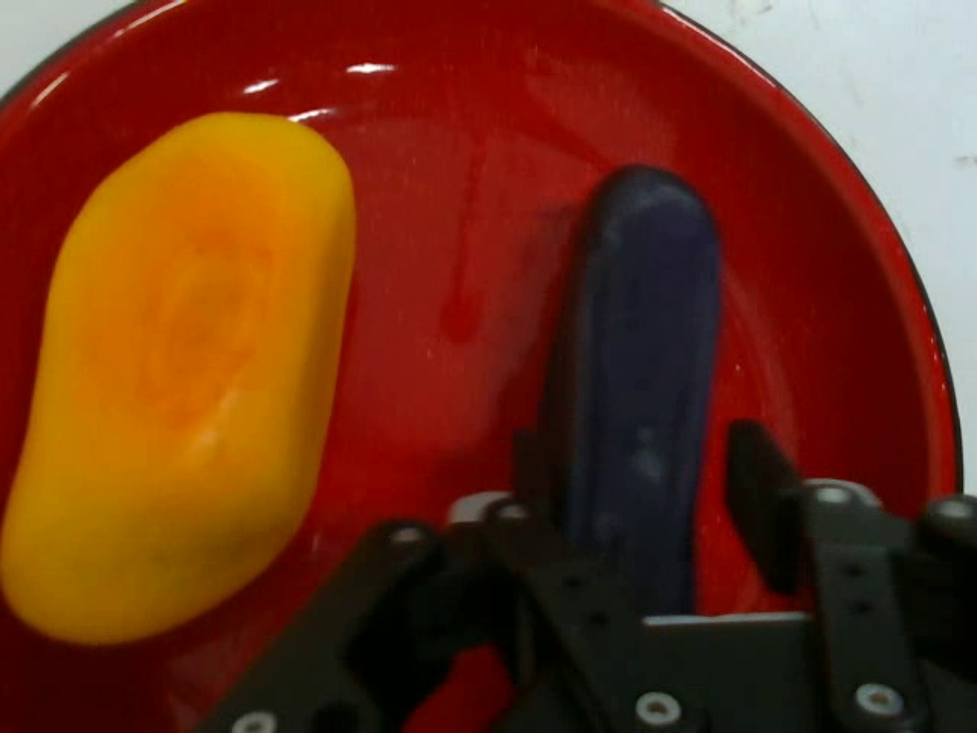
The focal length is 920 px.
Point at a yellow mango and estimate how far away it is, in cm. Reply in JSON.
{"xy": [183, 368], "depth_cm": 18.5}
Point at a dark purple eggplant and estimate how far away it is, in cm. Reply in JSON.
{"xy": [634, 396], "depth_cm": 19.0}
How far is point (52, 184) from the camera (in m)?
0.229
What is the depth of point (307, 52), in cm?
26.0
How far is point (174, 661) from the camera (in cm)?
21.6
